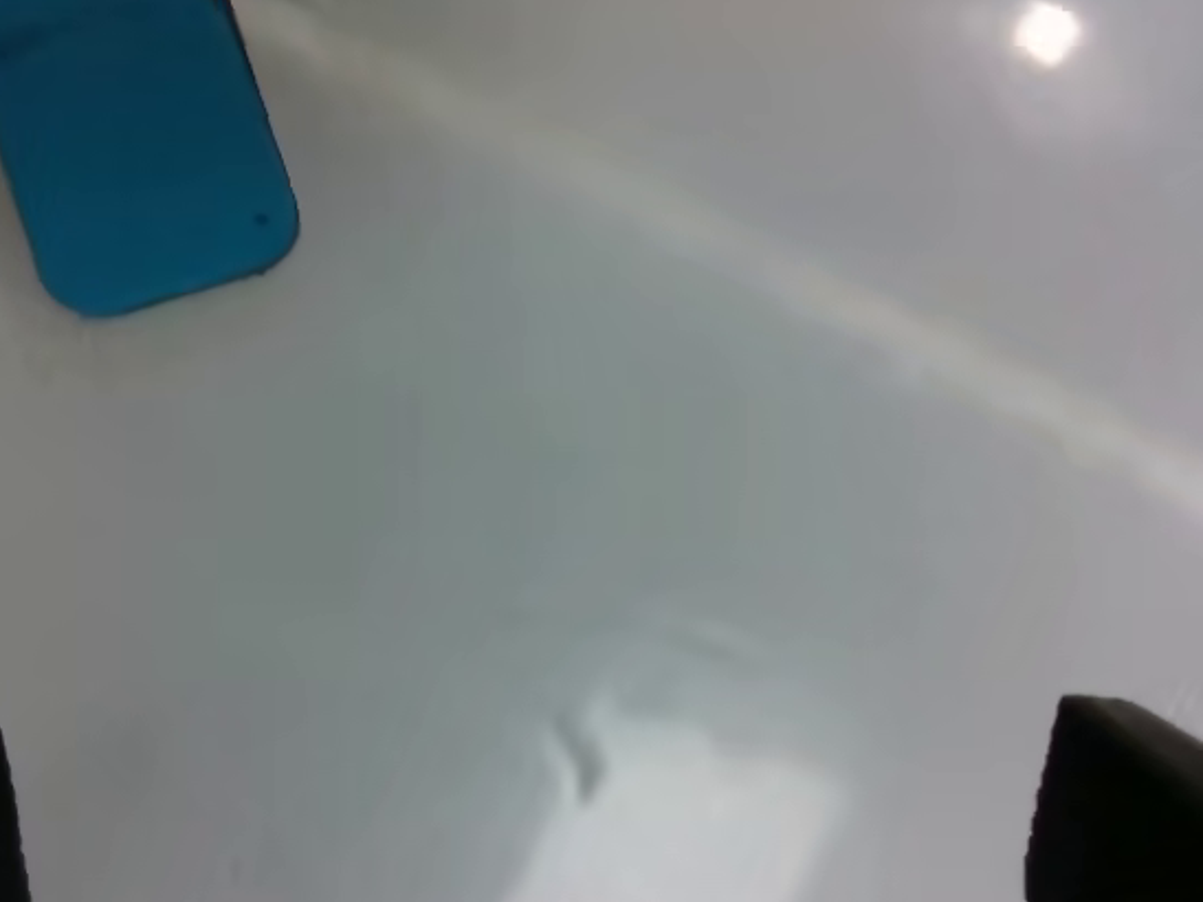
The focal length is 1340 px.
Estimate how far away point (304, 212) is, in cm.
30.1
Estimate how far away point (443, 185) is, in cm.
30.5
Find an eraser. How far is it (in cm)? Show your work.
Pixel: (128, 137)
Edge pixels: (1, 158), (252, 74)
Size in pixels = √((252 − 1)² + (158 − 74)²) = 265 px
Physical size ≈ 5.3 cm
Distance = focal length × physical size ÷ size in pixels = 1340 × 5.3 ÷ 265 = 26.8 cm
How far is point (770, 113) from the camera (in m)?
0.313
